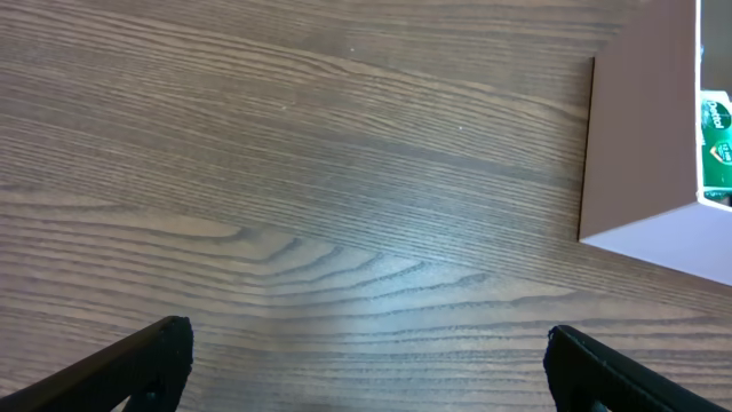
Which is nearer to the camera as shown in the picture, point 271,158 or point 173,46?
point 271,158

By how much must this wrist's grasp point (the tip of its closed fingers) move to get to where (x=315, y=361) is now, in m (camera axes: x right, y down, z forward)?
(-0.034, 0.069, 0.151)

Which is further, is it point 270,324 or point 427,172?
point 427,172

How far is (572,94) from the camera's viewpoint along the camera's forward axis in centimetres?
32.9

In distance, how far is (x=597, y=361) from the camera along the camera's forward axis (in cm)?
7.5

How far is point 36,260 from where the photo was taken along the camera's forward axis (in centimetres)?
24.9

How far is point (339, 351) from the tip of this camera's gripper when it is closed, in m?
0.168

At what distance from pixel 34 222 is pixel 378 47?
0.958ft

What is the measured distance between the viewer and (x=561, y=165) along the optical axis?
30.7 cm

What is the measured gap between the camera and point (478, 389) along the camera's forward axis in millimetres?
251

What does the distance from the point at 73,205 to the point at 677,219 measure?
15.42 inches

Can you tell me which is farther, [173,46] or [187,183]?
[173,46]

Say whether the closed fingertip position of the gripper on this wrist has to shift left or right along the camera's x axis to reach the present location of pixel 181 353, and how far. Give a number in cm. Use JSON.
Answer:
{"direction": "left", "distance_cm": 4.5}

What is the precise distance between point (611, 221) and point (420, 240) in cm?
13.3

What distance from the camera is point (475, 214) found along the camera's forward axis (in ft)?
0.943

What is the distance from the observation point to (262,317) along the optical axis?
251 mm

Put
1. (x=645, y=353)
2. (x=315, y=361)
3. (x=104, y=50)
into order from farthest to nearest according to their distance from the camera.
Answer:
1. (x=104, y=50)
2. (x=645, y=353)
3. (x=315, y=361)

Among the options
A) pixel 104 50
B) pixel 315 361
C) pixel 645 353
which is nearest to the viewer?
pixel 315 361

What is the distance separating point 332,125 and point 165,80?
0.456ft

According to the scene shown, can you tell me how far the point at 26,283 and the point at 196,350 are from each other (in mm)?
122

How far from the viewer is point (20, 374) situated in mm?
229

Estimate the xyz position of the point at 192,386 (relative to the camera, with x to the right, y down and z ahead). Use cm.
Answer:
(-11.2, 11.4, 23.5)

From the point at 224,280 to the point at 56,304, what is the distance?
108mm

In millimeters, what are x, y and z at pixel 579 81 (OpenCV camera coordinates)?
(192, -114, 334)

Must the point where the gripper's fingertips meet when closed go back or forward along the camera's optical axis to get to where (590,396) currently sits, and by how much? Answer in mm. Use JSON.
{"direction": "back", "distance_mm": 17}

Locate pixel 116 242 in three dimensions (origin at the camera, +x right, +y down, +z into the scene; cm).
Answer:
(-17.5, 2.4, 25.7)

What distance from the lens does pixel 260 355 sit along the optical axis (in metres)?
0.244
